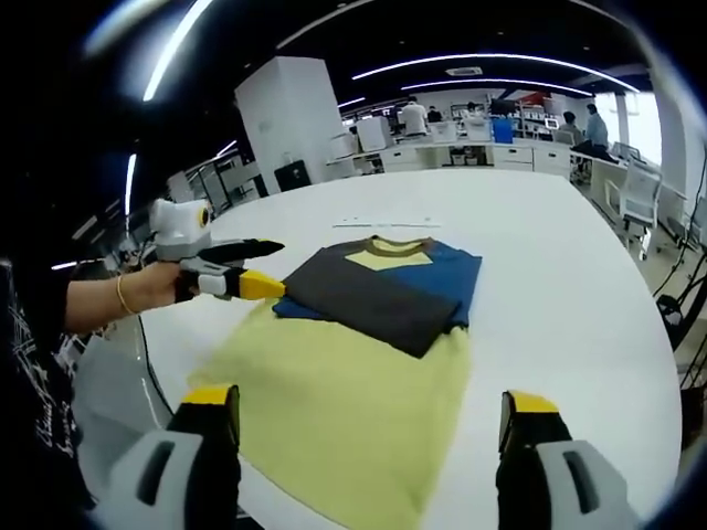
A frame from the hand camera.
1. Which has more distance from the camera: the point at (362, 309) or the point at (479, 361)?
Out of the point at (479, 361) and the point at (362, 309), the one further from the camera is the point at (362, 309).
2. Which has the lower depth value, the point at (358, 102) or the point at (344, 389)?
Of the point at (358, 102) and the point at (344, 389), the shallower in depth is the point at (344, 389).
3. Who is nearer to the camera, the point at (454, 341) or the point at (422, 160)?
Of the point at (454, 341) and the point at (422, 160), the lower depth value goes to the point at (454, 341).
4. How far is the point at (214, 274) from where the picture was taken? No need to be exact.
Along the camera's viewing axis, the point at (214, 274) is 19 centimeters out.
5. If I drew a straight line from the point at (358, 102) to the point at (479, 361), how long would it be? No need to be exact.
As the crow flies, the point at (358, 102) to the point at (479, 361) is 672 centimeters.
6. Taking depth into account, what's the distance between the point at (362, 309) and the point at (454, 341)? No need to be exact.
The estimated distance from the point at (454, 341) to the point at (362, 309) is 13 centimeters.
